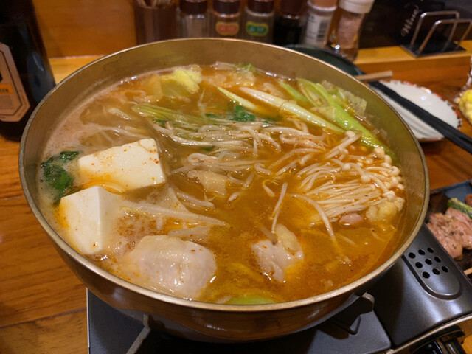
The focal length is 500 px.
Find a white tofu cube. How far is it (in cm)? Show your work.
Pixel: (125, 165)
Edge pixels: (79, 167), (160, 164)
Size in the image = √((160 - 79)² + (167 - 164)²) = 81 px
Actual size ≈ 5.2 cm
Distance = focal length · actual size / size in the image = 500 · 5.2 / 81 = 32.1 cm
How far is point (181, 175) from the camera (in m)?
0.33
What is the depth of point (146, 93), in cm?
40.5
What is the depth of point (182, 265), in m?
0.27
